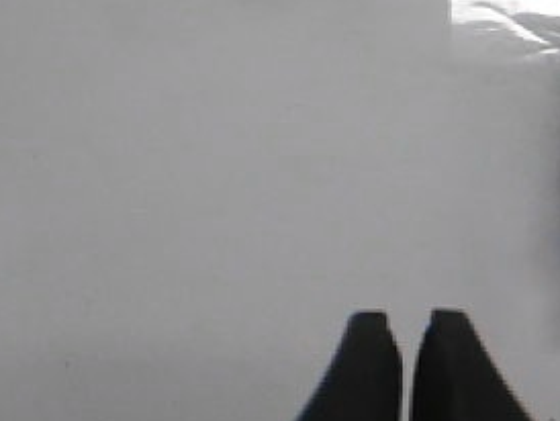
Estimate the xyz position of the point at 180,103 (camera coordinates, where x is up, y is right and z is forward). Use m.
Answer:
(0.029, -0.027, 0.276)

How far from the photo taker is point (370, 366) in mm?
99

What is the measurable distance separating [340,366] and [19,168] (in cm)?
19.1

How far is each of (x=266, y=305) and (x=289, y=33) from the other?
75mm

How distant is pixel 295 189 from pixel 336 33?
0.046 meters

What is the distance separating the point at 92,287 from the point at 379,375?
17.7 centimetres

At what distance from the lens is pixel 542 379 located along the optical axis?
0.829ft

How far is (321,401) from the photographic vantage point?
0.093m

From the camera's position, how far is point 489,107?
27.1cm

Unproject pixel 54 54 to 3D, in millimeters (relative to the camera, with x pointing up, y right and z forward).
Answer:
(43, -61, 282)

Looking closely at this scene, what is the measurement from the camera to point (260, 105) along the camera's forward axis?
27.5 cm

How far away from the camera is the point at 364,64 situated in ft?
0.905

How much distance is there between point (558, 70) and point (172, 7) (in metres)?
0.110

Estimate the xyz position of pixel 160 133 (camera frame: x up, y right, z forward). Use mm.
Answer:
(21, -32, 275)

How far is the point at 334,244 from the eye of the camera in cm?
26.5

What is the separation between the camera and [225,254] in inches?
10.46

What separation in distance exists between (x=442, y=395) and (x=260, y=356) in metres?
0.168

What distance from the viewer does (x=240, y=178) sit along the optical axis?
271 mm
